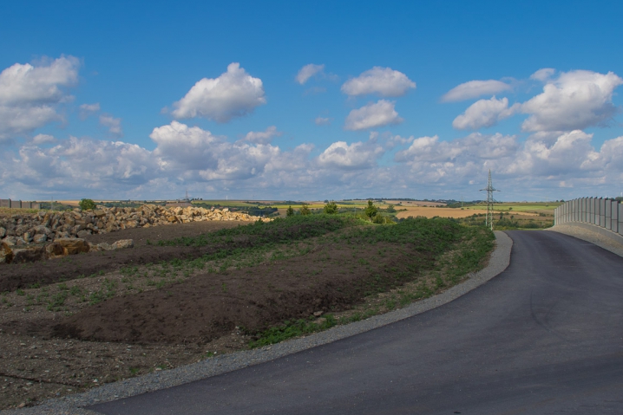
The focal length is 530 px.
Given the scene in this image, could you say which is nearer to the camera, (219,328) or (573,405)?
(573,405)

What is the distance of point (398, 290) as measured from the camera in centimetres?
1403

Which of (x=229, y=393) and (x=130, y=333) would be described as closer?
(x=229, y=393)

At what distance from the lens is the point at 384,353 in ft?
27.2

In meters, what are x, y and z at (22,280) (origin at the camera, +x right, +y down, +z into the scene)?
(-7.51, 1.90, 13.28)

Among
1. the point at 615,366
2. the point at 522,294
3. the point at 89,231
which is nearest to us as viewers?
the point at 615,366

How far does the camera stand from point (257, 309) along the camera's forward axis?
34.4ft

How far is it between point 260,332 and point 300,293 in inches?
92.9

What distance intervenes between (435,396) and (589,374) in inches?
94.0

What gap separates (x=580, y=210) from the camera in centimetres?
4024

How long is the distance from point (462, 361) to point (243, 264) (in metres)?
10.1

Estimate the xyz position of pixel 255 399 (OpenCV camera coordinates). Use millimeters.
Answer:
(-679, 2334, 6294)

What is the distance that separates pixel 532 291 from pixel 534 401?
8009mm

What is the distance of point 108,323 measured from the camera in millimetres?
9688

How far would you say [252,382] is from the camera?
22.8 feet

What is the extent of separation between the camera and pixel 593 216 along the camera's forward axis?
34.7 meters

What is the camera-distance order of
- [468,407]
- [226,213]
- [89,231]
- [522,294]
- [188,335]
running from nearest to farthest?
1. [468,407]
2. [188,335]
3. [522,294]
4. [89,231]
5. [226,213]

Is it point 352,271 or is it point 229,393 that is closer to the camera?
point 229,393

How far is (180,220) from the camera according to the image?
33.6 meters

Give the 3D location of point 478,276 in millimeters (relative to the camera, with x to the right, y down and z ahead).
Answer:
(4980, 2097, 16101)

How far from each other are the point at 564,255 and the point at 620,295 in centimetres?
884

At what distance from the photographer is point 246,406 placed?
6062 millimetres

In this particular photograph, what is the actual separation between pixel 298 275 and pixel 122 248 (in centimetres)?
911
